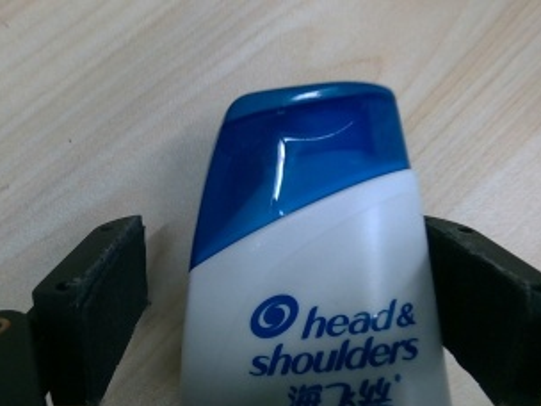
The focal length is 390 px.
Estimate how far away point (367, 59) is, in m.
0.118
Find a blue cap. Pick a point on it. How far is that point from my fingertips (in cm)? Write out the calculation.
Where the fingertips would meet: at (278, 239), depth ≈ 11.4 cm
Blue cap: at (310, 139), depth ≈ 8.0 cm
Ahead = object depth − fingertip depth = 8.0 − 11.4 = -3.4 cm
Right of the fingertips ≈ 0.4 cm
Down from the fingertips ≈ -2.3 cm
Total distance = √(ahead² + right² + down²) = √((-3.4)² + 0.4² + (-2.3)²) = 4.1 cm
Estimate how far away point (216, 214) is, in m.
0.082
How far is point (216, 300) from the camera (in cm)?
7.8
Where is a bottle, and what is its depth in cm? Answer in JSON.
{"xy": [312, 344], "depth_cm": 7.4}
